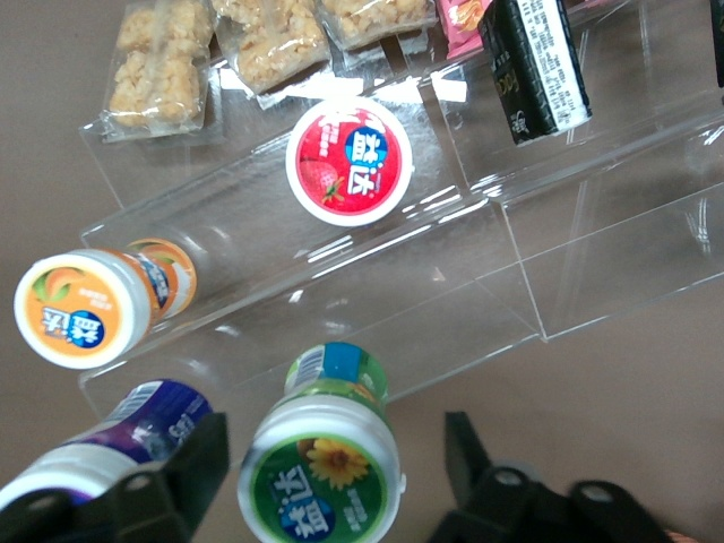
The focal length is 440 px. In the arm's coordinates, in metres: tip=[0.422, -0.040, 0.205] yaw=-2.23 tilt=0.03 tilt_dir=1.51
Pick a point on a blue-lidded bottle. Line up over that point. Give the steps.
Blue-lidded bottle: pixel (101, 453)
Going straight down, the gripper lands at: (339, 421)
Offset right in the image ≈ -0.085 m
Offset up in the image ≈ -0.011 m
Image right, in the arm's axes = (cos(yaw), sin(yaw)) = (cos(-2.23), sin(-2.23)) = (-0.612, -0.790)
Image up, in the arm's axes = (-sin(yaw), cos(yaw)) = (0.790, -0.612)
Move = offset right × image right + offset up × image up = -0.085 × (-0.612, -0.790) + (-0.011) × (0.790, -0.612) = (0.043, 0.074) m
New position = tip + move = (0.422, -0.040) + (0.043, 0.074) = (0.465, 0.034) m
Distance to move = √(0.043² + 0.074²) = 0.086 m
Lined up before moving (within 0.02 m)? 0.086 ≥ 0.02, so no
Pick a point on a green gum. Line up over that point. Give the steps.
Green gum: pixel (322, 481)
Going straight down, the gripper lands at: (339, 421)
Offset right in the image ≈ -0.005 m
Offset up in the image ≈ -0.014 m
Image right, in the arm's axes = (cos(yaw), sin(yaw)) = (cos(-2.23), sin(-2.23)) = (-0.612, -0.790)
Image up, in the arm's axes = (-sin(yaw), cos(yaw)) = (0.790, -0.612)
Move = offset right × image right + offset up × image up = -0.005 × (-0.612, -0.790) + (-0.014) × (0.790, -0.612) = (-0.008, 0.013) m
New position = tip + move = (0.422, -0.040) + (-0.008, 0.013) = (0.414, -0.027) m
Distance to move = √((-0.008)² + 0.013²) = 0.015 m
Lined up before moving (within 0.02 m)? 0.015 < 0.02, so yes
